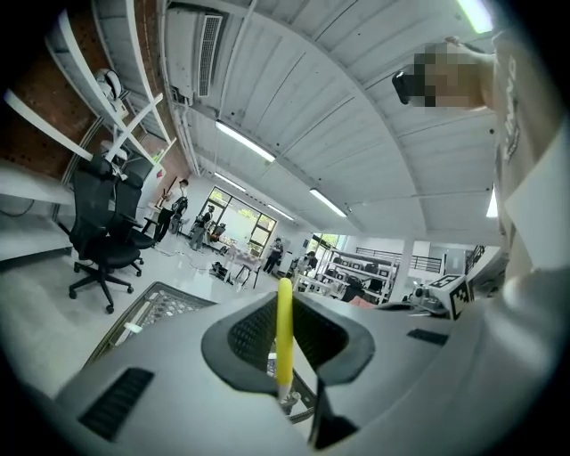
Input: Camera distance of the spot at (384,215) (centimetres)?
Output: 289.7 cm.
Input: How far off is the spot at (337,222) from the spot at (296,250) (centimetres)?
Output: 198.0 cm.
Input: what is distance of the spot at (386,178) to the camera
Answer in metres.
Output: 1.957 m.
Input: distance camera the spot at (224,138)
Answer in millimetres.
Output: 2711 mm.
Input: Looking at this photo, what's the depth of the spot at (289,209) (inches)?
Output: 191.2 in.
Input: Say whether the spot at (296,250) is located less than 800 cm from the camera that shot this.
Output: Yep.
